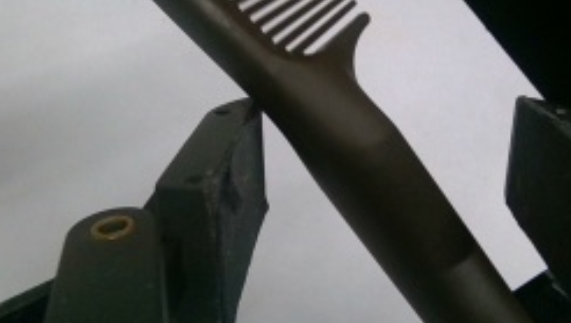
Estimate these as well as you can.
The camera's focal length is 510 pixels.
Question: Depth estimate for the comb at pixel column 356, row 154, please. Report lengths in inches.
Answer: It's roughly 3.4 in from the lens.

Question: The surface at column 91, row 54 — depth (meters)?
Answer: Around 0.216 m.

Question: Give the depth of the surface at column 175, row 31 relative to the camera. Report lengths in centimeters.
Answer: The surface at column 175, row 31 sits about 23.8 cm away.

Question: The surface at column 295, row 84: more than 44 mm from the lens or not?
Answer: Yes

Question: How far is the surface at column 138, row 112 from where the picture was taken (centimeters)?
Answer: Its depth is about 21.5 cm.

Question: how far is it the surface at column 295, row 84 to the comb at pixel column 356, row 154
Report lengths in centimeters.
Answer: The distance is about 1.6 cm.

